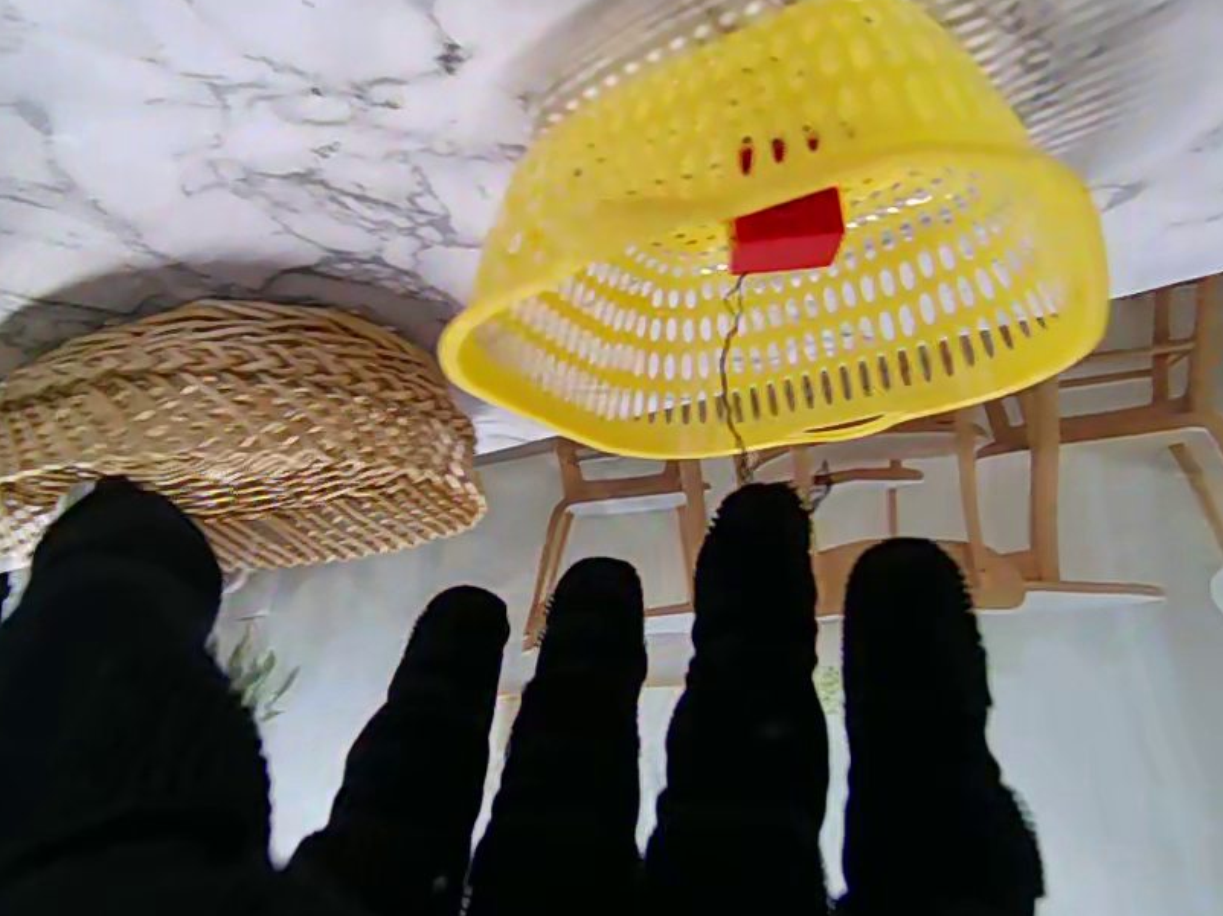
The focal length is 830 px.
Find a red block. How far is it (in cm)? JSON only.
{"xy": [786, 240], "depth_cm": 24.5}
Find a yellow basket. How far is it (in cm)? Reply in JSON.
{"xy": [780, 110], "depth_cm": 17.4}
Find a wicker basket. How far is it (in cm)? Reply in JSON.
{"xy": [258, 407], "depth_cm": 31.3}
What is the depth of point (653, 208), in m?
0.18
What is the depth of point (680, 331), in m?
0.32
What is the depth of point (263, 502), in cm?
54.2
